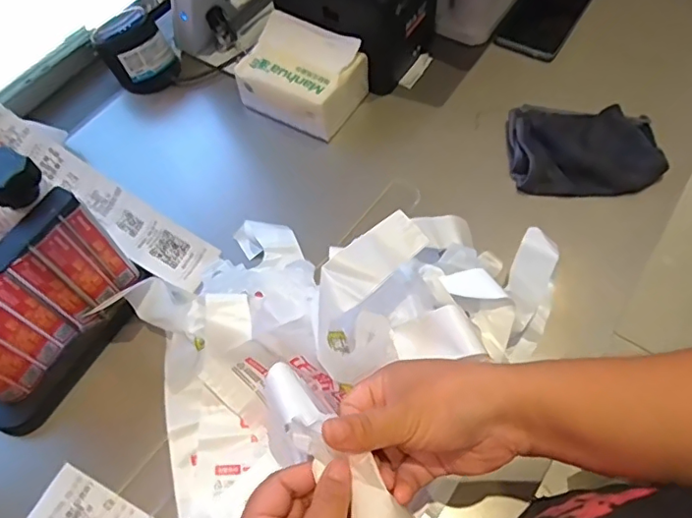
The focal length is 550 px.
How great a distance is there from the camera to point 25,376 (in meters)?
0.46

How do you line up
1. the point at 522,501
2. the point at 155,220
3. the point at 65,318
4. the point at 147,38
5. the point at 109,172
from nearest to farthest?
the point at 522,501 → the point at 65,318 → the point at 155,220 → the point at 147,38 → the point at 109,172

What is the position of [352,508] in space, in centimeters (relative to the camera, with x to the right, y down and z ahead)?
(0.3, 13.4, 29.7)

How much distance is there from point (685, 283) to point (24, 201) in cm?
143.4

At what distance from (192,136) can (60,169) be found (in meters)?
0.24

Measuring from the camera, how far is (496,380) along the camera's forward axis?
30.4 centimetres

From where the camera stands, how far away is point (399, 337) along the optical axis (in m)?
0.39

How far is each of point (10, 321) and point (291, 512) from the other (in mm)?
270

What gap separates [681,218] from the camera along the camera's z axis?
139.2 centimetres

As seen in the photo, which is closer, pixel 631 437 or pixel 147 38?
pixel 631 437

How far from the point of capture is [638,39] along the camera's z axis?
94.9 centimetres

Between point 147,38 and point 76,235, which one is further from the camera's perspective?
point 147,38

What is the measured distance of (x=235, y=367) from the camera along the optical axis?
1.458 ft

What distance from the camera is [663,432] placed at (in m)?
0.28

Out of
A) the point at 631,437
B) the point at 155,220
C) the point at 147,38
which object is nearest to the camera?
the point at 631,437

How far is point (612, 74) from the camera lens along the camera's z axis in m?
0.99

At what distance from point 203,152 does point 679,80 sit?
85.4 centimetres

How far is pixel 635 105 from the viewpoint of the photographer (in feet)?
3.40

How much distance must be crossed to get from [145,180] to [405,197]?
36.9cm

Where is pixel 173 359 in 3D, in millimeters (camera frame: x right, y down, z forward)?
(-145, 84, 466)

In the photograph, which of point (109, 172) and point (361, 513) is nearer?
point (361, 513)

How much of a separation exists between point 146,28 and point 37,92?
14.9 cm

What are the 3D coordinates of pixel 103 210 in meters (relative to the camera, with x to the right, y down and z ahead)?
(-0.228, -0.045, 0.522)
